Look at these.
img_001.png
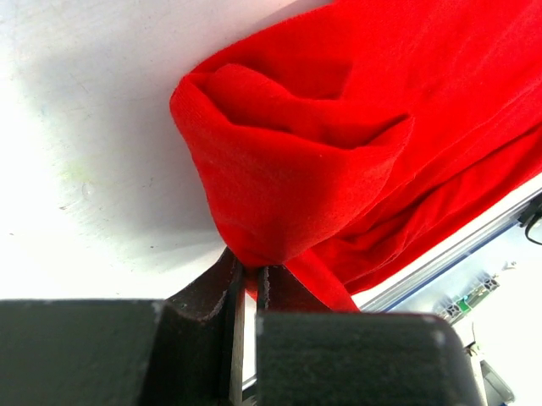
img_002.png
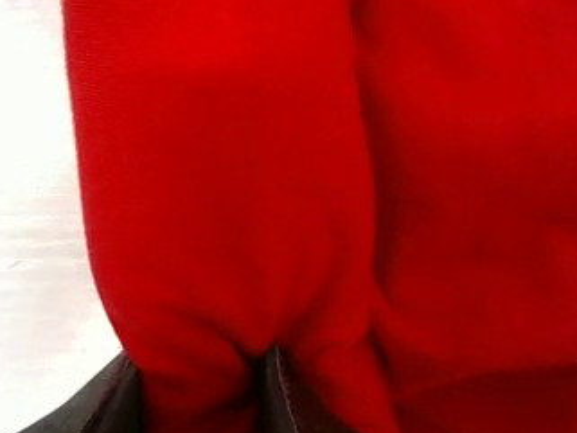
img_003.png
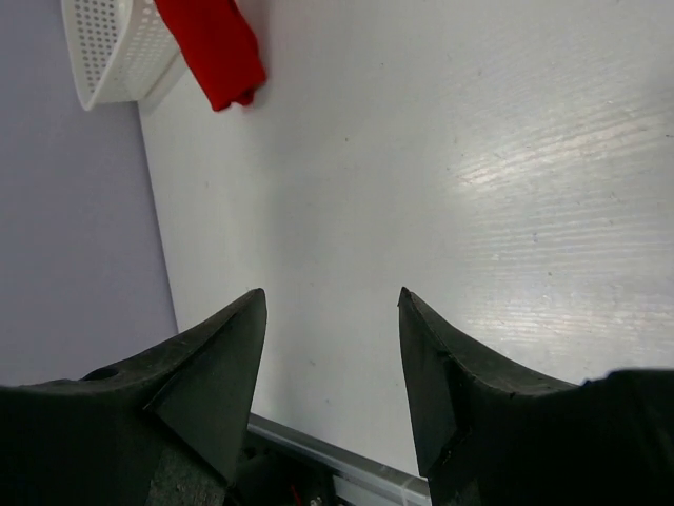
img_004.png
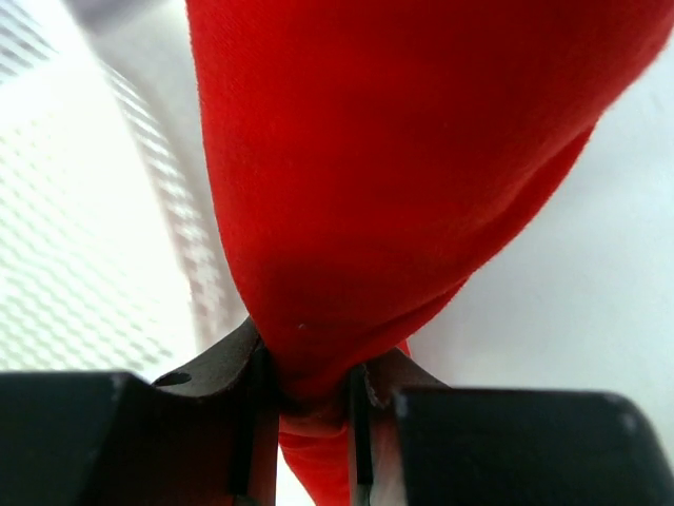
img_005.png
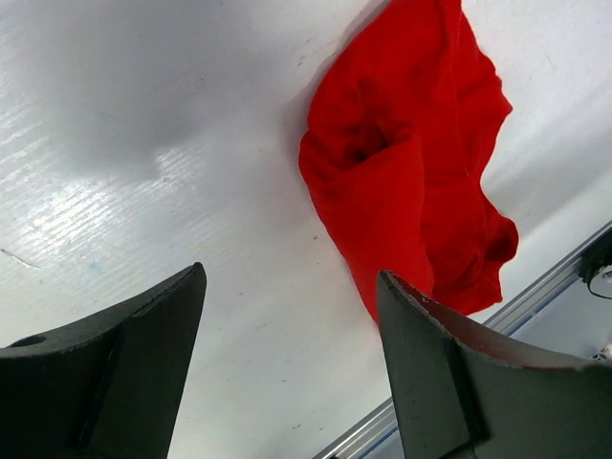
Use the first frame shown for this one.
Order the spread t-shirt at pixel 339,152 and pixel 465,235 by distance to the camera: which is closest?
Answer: the spread t-shirt at pixel 339,152
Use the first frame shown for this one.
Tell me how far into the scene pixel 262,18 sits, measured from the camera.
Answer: 0.088 m
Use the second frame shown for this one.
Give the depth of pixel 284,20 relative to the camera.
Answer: 0.129 m
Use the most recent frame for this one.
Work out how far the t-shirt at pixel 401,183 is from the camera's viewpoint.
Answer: 0.208 m
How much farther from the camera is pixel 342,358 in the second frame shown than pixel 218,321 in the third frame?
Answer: 0.029 m
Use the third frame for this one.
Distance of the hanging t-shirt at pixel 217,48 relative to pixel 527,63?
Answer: 0.286 m
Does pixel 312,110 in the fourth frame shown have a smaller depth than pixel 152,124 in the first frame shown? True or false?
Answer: true
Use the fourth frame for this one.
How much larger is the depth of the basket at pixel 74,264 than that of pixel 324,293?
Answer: 0.156 m
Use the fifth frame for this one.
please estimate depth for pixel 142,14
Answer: 0.144 m
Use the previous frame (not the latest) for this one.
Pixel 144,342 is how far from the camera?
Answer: 0.243 m
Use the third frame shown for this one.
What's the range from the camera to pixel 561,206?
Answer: 0.224 m
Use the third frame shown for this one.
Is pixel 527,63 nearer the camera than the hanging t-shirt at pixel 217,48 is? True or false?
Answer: true
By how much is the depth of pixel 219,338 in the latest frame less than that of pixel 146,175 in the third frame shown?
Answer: 0.468 m
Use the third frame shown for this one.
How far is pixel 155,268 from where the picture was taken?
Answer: 0.713 m
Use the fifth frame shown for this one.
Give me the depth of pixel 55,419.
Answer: 0.063 m
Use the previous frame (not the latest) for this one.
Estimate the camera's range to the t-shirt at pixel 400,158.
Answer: 0.069 m
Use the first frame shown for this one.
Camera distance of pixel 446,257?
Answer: 0.410 m
